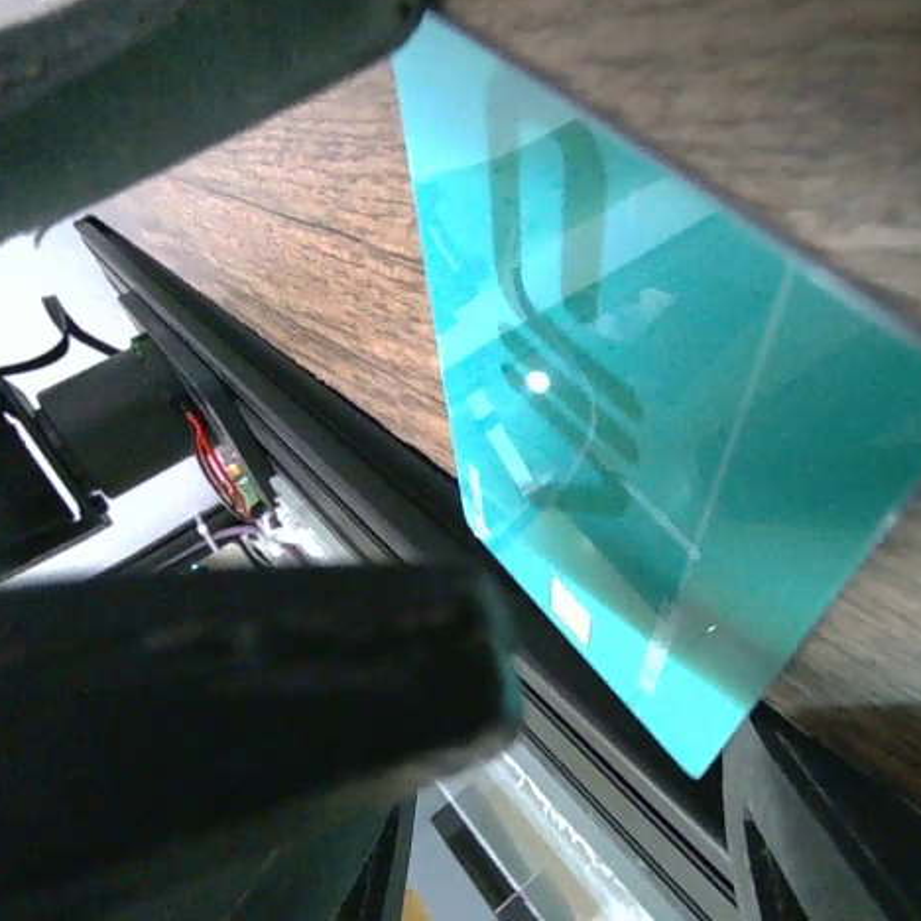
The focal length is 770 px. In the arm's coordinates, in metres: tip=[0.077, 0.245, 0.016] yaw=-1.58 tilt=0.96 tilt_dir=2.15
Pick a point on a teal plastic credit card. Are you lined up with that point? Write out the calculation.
Teal plastic credit card: at (693, 424)
Where the gripper would land if lowered straight down: (640, 666)
Offset right in the picture ≈ 0.001 m
Offset up in the picture ≈ 0.050 m
Picture right, in the arm's axes = (cos(yaw), sin(yaw)) = (cos(-1.58), sin(-1.58)) = (-0.009, -1.000)
Picture up, in the arm's axes = (-sin(yaw), cos(yaw)) = (1.000, -0.009)
Move = offset right × picture right + offset up × picture up = 0.001 × (-0.009, -1.000) + 0.050 × (1.000, -0.009) = (0.050, -0.001) m
New position = tip + move = (0.077, 0.245) + (0.050, -0.001) = (0.127, 0.244) m
Distance to move = √(0.050² + (-0.001)²) = 0.050 m
Lined up (within 0.02 m)? 0.050 ≥ 0.02, so no
